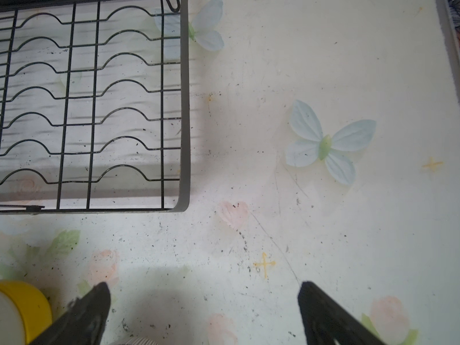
> How far is the dish rack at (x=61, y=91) from the end effector fingertips (m)? Just the number.
0.31
